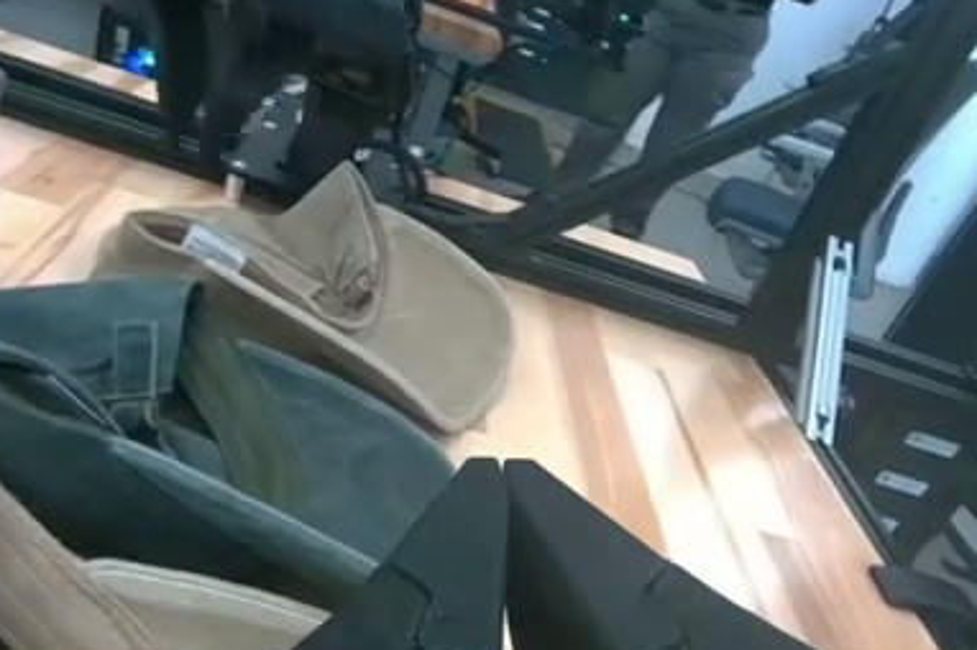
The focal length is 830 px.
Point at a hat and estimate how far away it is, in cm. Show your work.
Location: (336, 280)
Endpoints: (201, 210), (511, 349)
Span in pixels = sqrt((511 - 201)^2 + (349 - 210)^2) = 340 px
Real span ≈ 22.3 cm
Distance = focal length * real span / span in pixels = 830 * 22.3 / 340 = 54.4 cm
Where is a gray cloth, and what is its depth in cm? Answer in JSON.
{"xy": [57, 395], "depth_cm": 21.4}
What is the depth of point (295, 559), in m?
0.22
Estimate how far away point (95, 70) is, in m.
0.73
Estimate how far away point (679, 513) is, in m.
0.43
